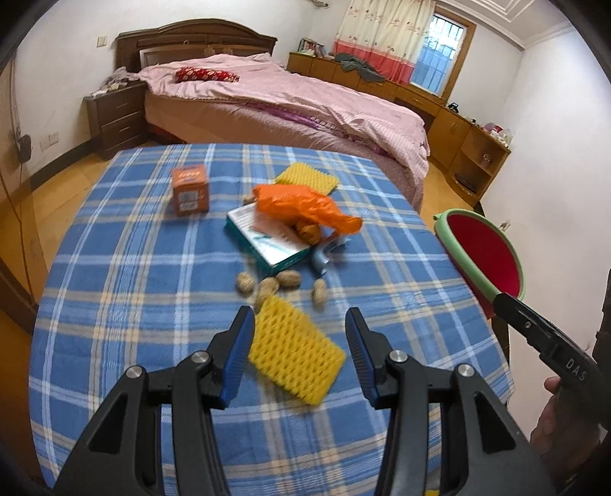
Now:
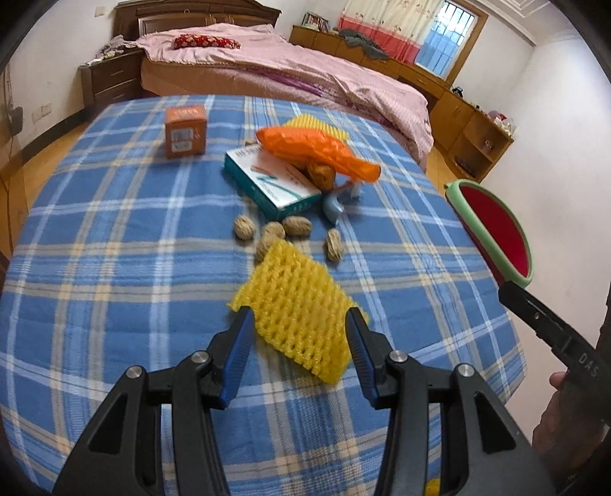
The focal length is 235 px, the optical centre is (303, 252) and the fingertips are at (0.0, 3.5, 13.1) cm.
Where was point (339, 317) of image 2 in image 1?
[320, 354]
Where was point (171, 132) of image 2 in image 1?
[179, 194]
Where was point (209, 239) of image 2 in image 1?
[216, 292]
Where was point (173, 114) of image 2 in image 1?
[179, 177]
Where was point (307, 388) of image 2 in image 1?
[296, 408]
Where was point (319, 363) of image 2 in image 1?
[303, 389]
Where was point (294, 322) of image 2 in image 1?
[284, 359]
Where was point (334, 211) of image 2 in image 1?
[320, 262]
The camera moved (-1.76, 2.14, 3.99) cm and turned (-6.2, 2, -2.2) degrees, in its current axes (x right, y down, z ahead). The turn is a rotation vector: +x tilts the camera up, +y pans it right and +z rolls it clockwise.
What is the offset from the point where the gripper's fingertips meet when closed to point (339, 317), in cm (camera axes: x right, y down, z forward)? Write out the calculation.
Same point in image 1: (320, 354)
Lens distortion: small
Corrected for the turn = (320, 354) rotated by (6.2, -2, 2.2) degrees = (308, 325)
Disparity in x = 308 - 339 = -31 px
Pixels from centre = 308 - 303 = 5 px
Depth = (focal length * move right - pixels from centre * move ahead) / disparity = (235 * (-1.76) - 5 * 3.99) / (-31) = (-413.6 - 19.95) / (-31) = -433.55 / (-31) = 14.0 cm
Right of the camera ≈ 2.3 cm
Down from the camera ≈ 4.0 cm
Offset = (right, down, depth) - fingertips = (2.3, 4.0, 14.0) - (0.0, 3.5, 13.1) = (2.3, 0.5, 0.9) cm
Between the fingers? maybe
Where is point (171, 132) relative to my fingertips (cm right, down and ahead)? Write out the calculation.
Same point in image 1: (179, 194)
Lens distortion: too large to triangulate
Depth by eye ≈ 18.1 cm
Right of the camera ≈ -12.8 cm
Down from the camera ≈ -11.6 cm
Offset = (right, down, depth) - fingertips = (-12.8, -11.6, 18.1) - (0.0, 3.5, 13.1) = (-12.8, -15.1, 5.0) cm
Between the fingers? no
